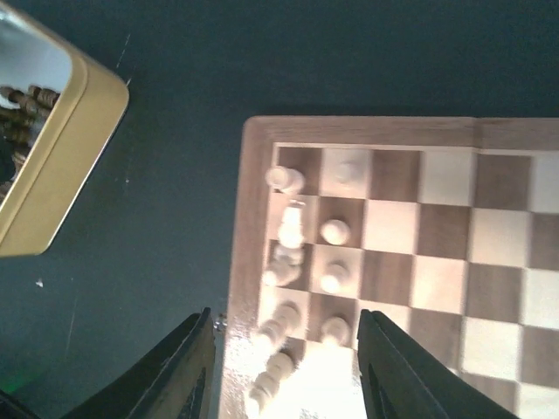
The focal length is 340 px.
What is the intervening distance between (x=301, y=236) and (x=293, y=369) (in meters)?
0.086

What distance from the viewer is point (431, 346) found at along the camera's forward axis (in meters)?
0.194

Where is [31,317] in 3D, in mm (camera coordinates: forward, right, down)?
(312, -225, 99)

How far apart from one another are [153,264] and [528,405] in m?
0.261

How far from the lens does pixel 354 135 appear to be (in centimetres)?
21.2

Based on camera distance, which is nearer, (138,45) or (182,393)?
(182,393)

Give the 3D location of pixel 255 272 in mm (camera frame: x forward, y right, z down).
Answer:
(227, -14, 41)

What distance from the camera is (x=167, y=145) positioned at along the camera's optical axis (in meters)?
0.280

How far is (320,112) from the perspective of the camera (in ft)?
0.804

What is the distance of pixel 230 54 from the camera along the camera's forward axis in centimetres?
26.8

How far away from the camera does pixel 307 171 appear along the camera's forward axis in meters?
0.220

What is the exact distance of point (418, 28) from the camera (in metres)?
0.228

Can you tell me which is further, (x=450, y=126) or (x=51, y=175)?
(x=51, y=175)

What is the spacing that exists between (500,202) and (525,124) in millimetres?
45

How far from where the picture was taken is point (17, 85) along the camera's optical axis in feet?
1.091

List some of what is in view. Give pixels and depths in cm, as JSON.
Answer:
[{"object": "gold tin", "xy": [60, 157], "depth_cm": 26.6}]
